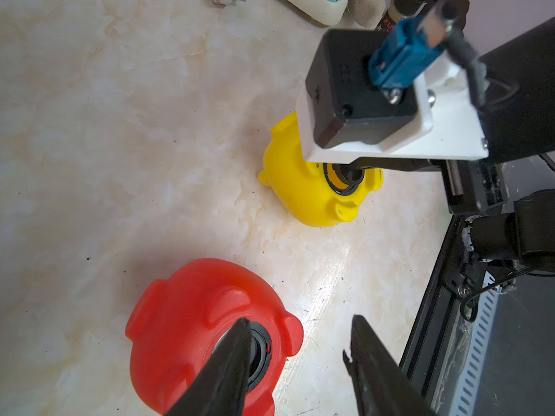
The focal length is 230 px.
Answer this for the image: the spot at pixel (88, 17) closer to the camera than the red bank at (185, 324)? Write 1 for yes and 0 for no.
0
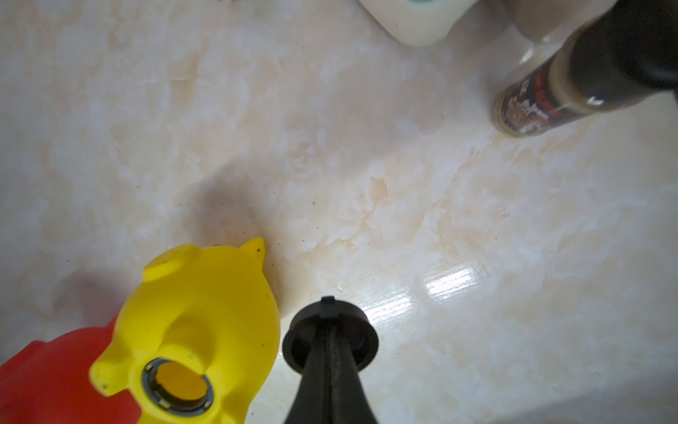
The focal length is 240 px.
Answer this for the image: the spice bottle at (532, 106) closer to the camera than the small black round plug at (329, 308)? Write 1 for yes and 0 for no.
0
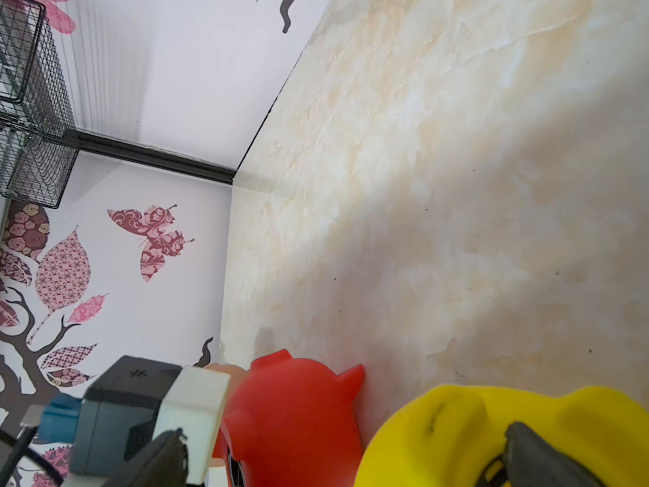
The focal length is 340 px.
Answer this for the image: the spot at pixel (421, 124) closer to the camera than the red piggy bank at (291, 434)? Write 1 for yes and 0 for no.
0
